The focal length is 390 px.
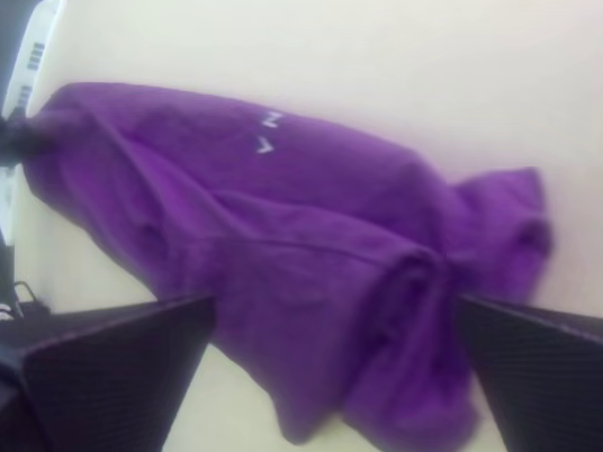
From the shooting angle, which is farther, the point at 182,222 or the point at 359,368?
the point at 182,222

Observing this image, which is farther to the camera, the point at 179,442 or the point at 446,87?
the point at 179,442

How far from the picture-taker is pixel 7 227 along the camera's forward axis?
0.69 m

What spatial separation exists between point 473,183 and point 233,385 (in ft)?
0.78

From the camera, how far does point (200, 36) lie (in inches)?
12.37

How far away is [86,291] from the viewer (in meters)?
0.44

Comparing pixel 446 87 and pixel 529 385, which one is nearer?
pixel 529 385

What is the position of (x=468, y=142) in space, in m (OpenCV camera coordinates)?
(0.090, -0.045, 0.193)

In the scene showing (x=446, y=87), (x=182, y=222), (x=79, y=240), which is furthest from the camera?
(x=79, y=240)

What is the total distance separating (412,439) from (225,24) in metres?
0.33

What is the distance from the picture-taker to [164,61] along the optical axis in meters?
0.34

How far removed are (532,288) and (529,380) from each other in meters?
0.13

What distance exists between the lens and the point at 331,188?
0.626 ft

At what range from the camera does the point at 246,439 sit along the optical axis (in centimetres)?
29.0

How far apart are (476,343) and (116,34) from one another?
20.11 inches

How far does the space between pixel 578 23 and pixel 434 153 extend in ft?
0.39

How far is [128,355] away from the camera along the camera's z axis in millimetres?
68

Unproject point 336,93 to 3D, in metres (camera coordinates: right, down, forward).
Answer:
(0.022, -0.085, 0.237)

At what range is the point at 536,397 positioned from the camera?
0.06 meters

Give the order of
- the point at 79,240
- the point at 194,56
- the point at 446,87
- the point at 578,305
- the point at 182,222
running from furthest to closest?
the point at 79,240, the point at 194,56, the point at 182,222, the point at 446,87, the point at 578,305

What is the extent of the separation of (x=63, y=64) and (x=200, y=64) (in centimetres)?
39.8

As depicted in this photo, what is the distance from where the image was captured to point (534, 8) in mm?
165

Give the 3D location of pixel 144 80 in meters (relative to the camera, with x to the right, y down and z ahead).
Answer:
(-0.168, -0.150, 0.363)
